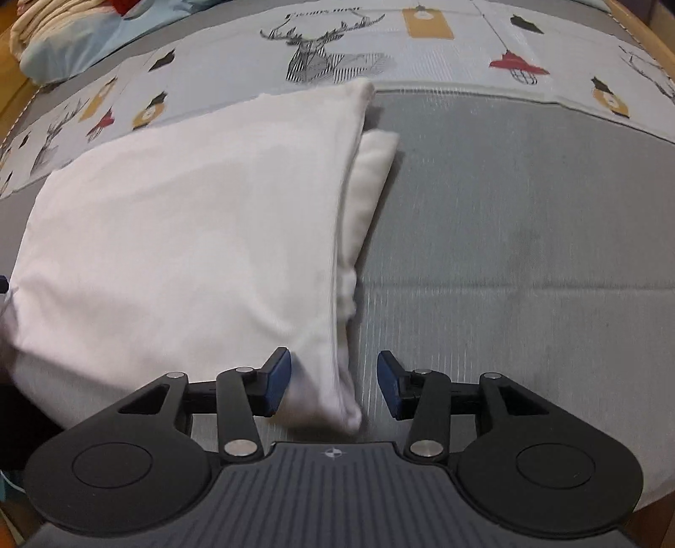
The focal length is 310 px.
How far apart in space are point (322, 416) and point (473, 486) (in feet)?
0.365

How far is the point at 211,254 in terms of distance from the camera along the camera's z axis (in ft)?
0.692

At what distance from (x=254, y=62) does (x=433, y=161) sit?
28.7cm

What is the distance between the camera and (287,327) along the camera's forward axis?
163 mm

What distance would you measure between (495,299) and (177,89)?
1.525ft

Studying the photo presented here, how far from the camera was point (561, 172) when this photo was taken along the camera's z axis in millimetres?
211

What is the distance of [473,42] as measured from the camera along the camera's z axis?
0.288m

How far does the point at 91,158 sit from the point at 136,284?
24.6cm

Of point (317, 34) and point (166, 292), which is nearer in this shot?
point (166, 292)

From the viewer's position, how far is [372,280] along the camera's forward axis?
20.9cm

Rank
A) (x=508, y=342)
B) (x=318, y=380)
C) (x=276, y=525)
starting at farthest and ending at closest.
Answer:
1. (x=508, y=342)
2. (x=318, y=380)
3. (x=276, y=525)

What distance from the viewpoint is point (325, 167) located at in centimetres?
21.4

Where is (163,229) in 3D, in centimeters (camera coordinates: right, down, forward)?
(-14.0, -4.4, 22.9)

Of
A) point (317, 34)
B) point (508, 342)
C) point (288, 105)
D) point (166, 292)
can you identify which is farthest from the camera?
point (317, 34)

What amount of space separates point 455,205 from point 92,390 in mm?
343

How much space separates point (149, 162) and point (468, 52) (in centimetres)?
38.6

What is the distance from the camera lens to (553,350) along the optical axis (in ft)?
0.560

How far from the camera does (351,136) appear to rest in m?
0.219

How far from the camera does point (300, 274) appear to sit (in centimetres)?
17.6

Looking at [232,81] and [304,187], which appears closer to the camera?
[304,187]

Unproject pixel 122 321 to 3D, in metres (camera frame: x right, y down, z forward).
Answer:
(-0.164, 0.030, 0.204)

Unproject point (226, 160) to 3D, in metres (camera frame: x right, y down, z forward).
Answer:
(-0.091, -0.103, 0.240)
